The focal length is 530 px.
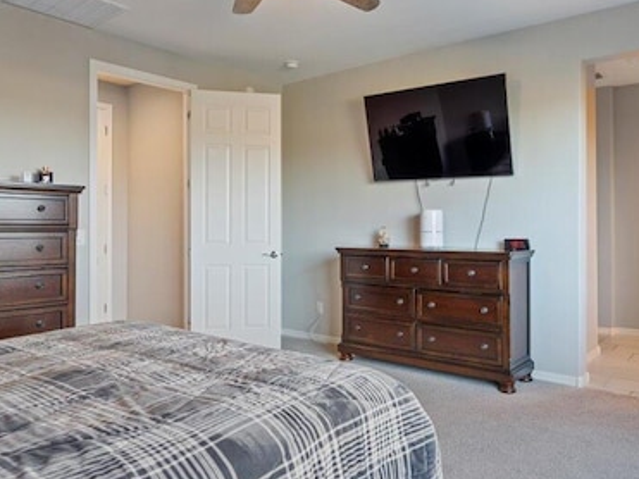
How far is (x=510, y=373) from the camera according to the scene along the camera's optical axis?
3.38 m

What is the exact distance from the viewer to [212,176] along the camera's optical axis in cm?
469

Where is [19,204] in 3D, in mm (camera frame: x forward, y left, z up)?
(3286, 1658, 204)

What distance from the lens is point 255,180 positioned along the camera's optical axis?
15.7ft

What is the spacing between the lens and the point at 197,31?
163 inches

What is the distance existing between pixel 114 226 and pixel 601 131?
5149mm

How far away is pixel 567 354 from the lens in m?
3.51

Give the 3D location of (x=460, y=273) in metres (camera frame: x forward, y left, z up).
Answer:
(3.61, -1.00, -0.23)

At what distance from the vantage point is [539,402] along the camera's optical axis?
3.18 m

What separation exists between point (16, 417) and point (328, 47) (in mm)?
3648

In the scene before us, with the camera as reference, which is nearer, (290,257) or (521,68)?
(521,68)

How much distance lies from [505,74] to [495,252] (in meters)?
1.34

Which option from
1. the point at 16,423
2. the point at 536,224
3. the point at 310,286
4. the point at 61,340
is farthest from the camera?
the point at 310,286

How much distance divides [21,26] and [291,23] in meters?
1.76

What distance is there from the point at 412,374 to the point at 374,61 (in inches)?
105

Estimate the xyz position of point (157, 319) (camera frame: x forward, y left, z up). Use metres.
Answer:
(5.63, 1.57, -0.80)

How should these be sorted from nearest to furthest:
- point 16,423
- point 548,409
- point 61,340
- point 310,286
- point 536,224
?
point 16,423, point 61,340, point 548,409, point 536,224, point 310,286

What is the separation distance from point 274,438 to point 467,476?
4.48 ft

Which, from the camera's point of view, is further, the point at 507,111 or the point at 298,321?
the point at 298,321

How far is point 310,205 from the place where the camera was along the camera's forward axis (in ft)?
17.2

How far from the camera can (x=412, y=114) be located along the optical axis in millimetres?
4245

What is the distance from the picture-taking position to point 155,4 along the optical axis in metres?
3.65

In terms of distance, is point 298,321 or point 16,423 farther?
point 298,321
